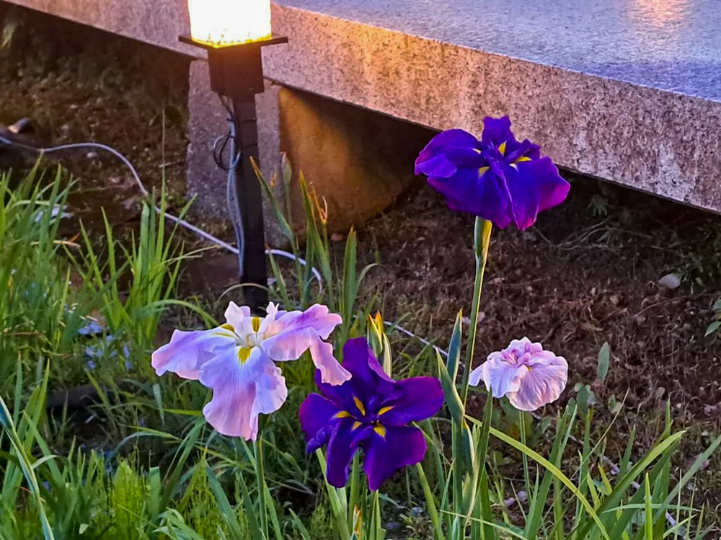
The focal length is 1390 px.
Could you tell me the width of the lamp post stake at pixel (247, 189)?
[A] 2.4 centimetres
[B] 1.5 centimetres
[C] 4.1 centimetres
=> C
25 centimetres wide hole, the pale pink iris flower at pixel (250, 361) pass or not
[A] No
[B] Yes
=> B
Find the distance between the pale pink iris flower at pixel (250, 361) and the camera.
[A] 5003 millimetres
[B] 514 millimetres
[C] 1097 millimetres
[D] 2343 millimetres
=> C
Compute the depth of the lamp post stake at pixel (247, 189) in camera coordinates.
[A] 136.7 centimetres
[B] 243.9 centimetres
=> B
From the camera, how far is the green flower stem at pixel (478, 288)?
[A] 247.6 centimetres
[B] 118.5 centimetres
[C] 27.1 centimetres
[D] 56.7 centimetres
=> B
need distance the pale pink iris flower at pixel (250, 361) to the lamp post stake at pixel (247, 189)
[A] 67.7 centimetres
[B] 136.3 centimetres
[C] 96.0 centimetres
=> B
